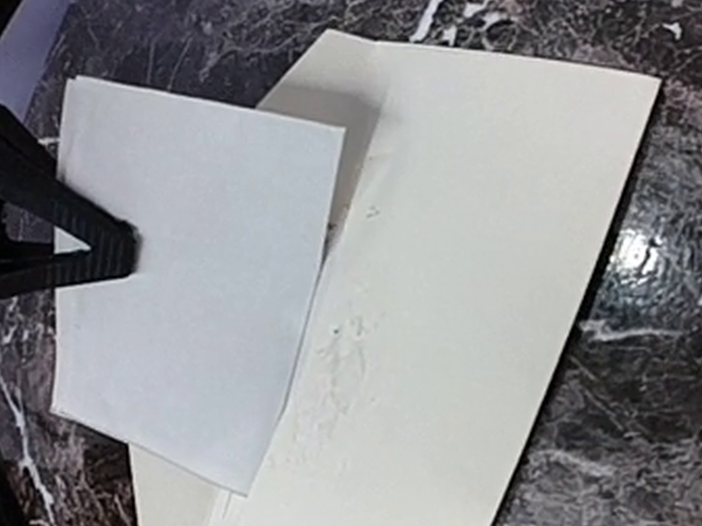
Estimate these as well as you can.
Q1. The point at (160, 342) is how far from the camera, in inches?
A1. Approximately 9.6 in

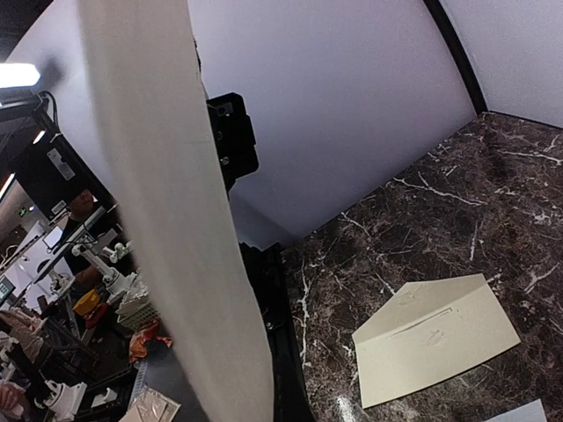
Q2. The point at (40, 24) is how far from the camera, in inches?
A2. Approximately 20.5 in

